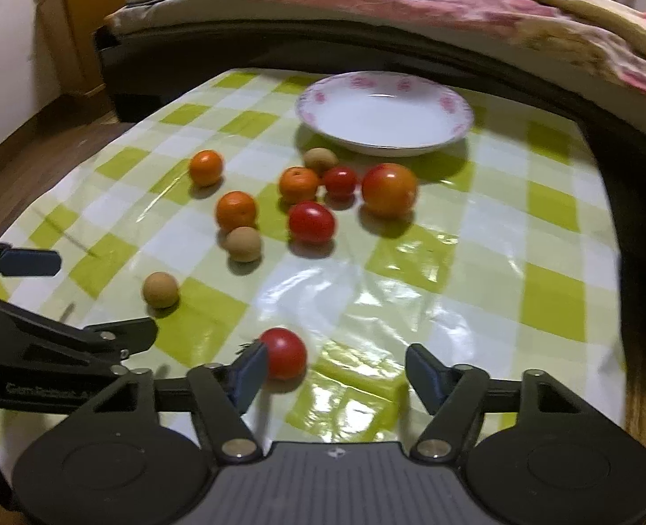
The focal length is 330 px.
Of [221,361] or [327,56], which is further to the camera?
[327,56]

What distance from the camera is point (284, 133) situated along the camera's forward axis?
337mm

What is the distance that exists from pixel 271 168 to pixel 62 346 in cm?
24.1

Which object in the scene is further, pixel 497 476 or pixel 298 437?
pixel 298 437

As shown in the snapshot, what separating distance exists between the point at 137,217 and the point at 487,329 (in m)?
0.295

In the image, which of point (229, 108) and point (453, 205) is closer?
point (453, 205)

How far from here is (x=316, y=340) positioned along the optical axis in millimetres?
193

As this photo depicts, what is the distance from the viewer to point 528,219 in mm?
244

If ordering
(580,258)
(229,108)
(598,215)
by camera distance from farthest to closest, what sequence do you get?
1. (229,108)
2. (598,215)
3. (580,258)

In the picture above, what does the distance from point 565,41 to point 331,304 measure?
375 millimetres

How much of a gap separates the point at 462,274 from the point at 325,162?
0.473ft

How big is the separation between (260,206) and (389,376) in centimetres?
16.9

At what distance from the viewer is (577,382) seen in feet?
0.503

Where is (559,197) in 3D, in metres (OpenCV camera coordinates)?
(0.229, -0.065, 0.259)

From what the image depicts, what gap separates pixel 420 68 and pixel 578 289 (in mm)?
324

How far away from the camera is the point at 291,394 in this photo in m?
0.172

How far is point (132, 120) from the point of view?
84.7 cm

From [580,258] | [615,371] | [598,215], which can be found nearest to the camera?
[615,371]

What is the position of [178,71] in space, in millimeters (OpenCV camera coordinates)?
(-309, -405, 572)

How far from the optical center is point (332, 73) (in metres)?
0.430

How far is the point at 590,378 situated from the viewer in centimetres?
15.2

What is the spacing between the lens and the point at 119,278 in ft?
0.733

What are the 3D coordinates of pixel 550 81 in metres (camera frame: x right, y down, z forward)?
(0.267, -0.220, 0.283)
